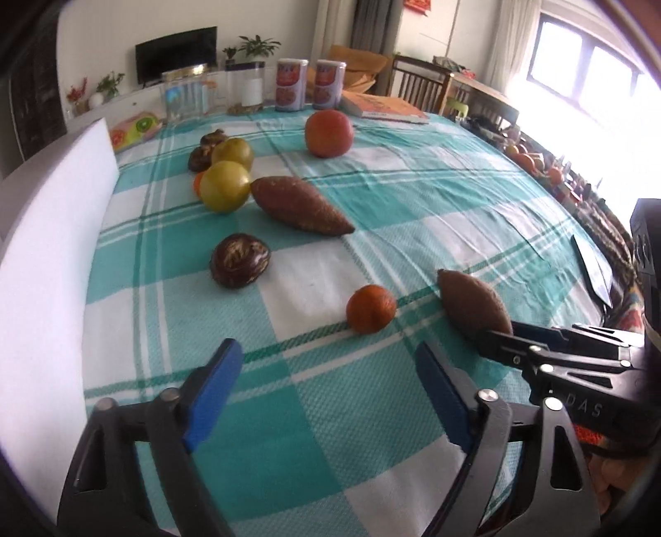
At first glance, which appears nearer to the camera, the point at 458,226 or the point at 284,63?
the point at 458,226

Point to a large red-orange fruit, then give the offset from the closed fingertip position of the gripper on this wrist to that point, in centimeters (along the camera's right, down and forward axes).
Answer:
(329,133), offset (0.3, -21.0, 15.4)

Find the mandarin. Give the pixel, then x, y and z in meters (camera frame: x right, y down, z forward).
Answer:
(370,309), at (0.026, 0.021, 0.149)

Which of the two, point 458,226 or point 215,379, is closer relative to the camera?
point 215,379

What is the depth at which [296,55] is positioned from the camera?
1.999 metres

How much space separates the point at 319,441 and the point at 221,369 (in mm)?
72

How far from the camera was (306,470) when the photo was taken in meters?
0.108

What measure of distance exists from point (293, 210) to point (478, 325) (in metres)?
0.168

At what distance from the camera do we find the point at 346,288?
189 millimetres

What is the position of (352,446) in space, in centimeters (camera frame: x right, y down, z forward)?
(1.4, 9.7, 11.9)

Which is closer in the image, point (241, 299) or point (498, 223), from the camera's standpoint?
point (241, 299)

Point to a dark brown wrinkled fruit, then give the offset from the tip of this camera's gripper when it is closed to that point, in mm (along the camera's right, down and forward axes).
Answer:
[241,260], offset (-60, -44, 40)

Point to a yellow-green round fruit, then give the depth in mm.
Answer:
(225, 186), 200 mm

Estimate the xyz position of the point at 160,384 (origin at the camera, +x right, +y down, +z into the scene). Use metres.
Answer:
(-0.105, 0.070, 0.125)

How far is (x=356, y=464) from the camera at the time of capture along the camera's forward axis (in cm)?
11.2

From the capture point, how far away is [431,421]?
13.0cm

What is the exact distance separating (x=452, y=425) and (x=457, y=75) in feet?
7.404

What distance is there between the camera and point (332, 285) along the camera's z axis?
18.9 cm

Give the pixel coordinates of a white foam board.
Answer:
(45, 256)

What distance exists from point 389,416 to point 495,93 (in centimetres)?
277.6

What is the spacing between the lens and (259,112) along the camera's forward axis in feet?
1.455

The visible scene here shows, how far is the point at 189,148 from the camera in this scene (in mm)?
321

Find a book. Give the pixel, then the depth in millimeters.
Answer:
(383,110), 486 millimeters
